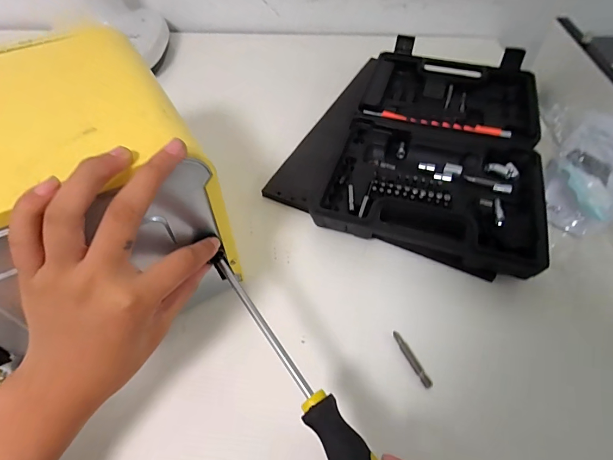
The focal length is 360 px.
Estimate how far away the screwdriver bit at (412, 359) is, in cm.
28.2
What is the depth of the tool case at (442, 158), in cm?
42.8
